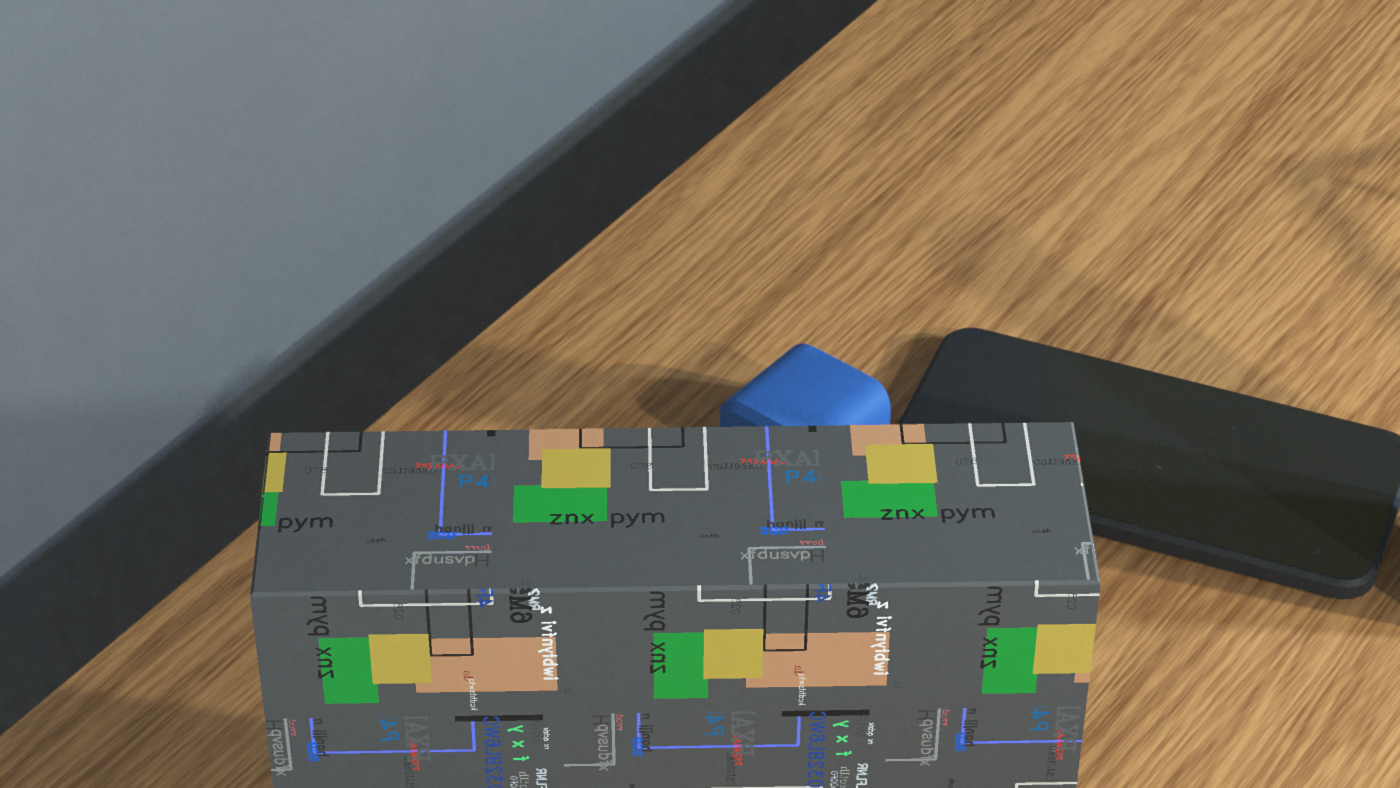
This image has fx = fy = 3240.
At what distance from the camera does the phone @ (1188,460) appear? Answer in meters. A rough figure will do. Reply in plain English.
1.02m from the camera.
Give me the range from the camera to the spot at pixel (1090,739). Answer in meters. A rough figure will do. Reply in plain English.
That's 0.94m.
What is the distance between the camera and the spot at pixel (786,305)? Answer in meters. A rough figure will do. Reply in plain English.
About 1.09m.
